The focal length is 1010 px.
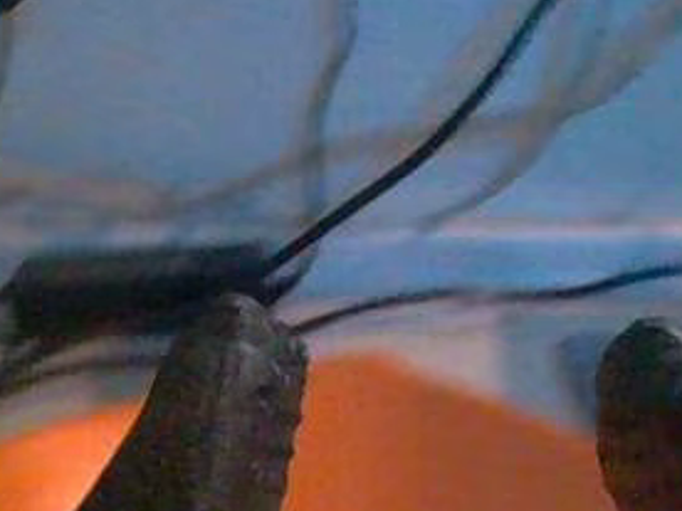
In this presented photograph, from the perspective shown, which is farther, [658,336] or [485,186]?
[485,186]

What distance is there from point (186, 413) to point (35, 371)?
0.40 metres

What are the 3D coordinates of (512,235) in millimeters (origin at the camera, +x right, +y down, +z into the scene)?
(91, -9, 531)

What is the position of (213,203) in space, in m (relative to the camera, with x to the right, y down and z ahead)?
(-0.067, -0.026, 0.533)

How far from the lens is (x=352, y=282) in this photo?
529 mm

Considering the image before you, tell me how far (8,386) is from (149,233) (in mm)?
130

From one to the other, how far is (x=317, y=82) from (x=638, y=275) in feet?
0.65

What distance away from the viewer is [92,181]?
1.763 feet

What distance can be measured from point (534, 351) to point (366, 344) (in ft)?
0.26

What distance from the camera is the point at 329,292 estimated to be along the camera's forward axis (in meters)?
0.53

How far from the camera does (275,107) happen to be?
518 millimetres

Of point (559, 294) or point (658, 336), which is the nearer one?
point (658, 336)

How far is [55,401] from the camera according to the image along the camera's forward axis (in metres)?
0.43

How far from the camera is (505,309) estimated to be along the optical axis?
51.5 cm

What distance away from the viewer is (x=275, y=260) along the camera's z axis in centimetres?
51.8

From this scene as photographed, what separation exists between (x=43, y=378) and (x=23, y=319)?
49mm

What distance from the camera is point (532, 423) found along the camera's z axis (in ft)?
0.94

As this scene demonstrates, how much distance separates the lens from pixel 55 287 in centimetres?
48.7

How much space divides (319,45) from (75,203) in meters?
0.16

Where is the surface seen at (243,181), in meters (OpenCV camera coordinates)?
(-0.051, -0.038, 0.529)

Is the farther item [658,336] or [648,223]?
[648,223]
